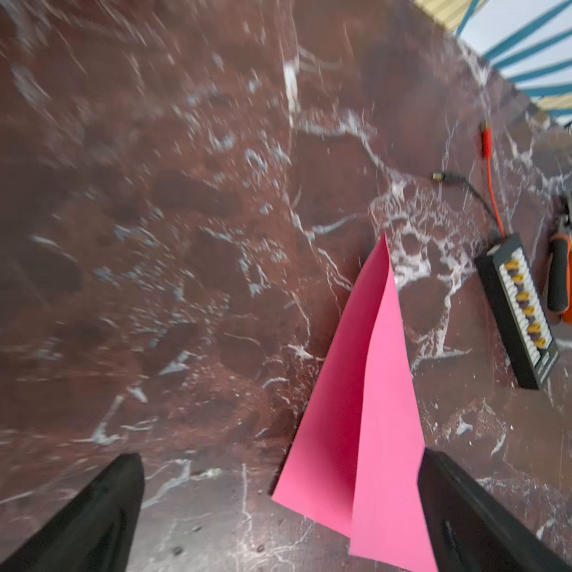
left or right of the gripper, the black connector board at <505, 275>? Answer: Right
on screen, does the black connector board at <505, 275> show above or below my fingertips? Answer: Above
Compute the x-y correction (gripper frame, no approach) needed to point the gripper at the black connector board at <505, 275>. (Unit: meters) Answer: 0.228 m right and 0.050 m down
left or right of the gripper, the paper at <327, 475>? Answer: Right
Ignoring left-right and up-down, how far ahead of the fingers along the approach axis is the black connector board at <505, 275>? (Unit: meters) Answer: 0.230 m
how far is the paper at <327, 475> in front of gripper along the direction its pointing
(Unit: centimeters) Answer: 6.8 cm
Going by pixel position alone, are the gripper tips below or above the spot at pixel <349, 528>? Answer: Above
